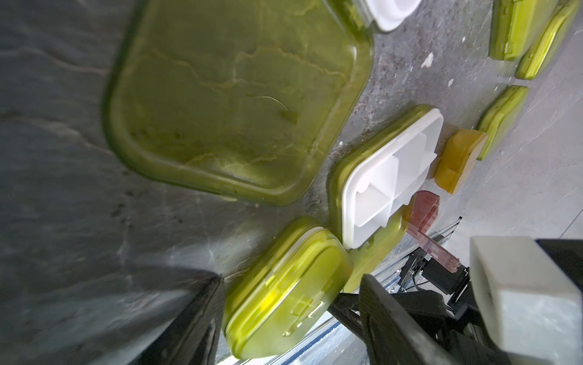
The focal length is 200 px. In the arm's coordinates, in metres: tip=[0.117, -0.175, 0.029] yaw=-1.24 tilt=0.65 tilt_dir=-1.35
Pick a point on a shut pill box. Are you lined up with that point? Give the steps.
Shut pill box: at (277, 304)
Going straight down, the gripper lands at: (289, 288)
Offset right in the image: about -0.007 m
Offset up in the image: about -0.005 m
Image right, in the arm's axes = (cos(yaw), sin(yaw)) = (cos(-1.24), sin(-1.24)) = (0.325, -0.946)
Image up, in the arm's axes = (-sin(yaw), cos(yaw)) = (0.946, 0.325)
Move = offset right * image right + offset up * image up = -0.007 * (0.325, -0.946) + (-0.005) * (0.946, 0.325) = (-0.007, 0.005) m
Target = tip + move = (0.117, -0.175) + (-0.007, 0.005) = (0.110, -0.170) m
Length of the move = sqrt((-0.007)^2 + 0.005^2) = 0.009 m
Lined up (within 0.02 m)? 0.009 < 0.02, so yes
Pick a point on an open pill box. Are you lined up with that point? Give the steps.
Open pill box: at (394, 177)
Going straight down, the gripper lands at: (289, 288)
Offset right in the image: about 0.076 m
Offset up in the image: about 0.029 m
Image right, in the arm's axes = (cos(yaw), sin(yaw)) = (cos(-1.24), sin(-1.24)) = (0.325, -0.946)
Image up, in the arm's axes = (-sin(yaw), cos(yaw)) = (0.946, 0.325)
Move = offset right * image right + offset up * image up = 0.076 * (0.325, -0.946) + 0.029 * (0.946, 0.325) = (0.052, -0.062) m
Target = tip + move = (0.117, -0.175) + (0.052, -0.062) = (0.169, -0.237) m
Length of the move = sqrt(0.052^2 + (-0.062)^2) = 0.081 m
Lined up (within 0.02 m)? 0.081 >= 0.02, so no
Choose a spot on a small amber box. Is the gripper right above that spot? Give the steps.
Small amber box: at (460, 158)
Going straight down, the gripper lands at: (289, 288)
Offset right in the image: about 0.216 m
Offset up in the image: about -0.002 m
Image right, in the arm's axes = (cos(yaw), sin(yaw)) = (cos(-1.24), sin(-1.24)) = (0.325, -0.946)
Image up, in the arm's axes = (-sin(yaw), cos(yaw)) = (0.946, 0.325)
Move = offset right * image right + offset up * image up = 0.216 * (0.325, -0.946) + (-0.002) * (0.946, 0.325) = (0.068, -0.205) m
Target = tip + move = (0.117, -0.175) + (0.068, -0.205) = (0.185, -0.380) m
Length of the move = sqrt(0.068^2 + (-0.205)^2) = 0.216 m
Lined up (within 0.02 m)? 0.216 >= 0.02, so no
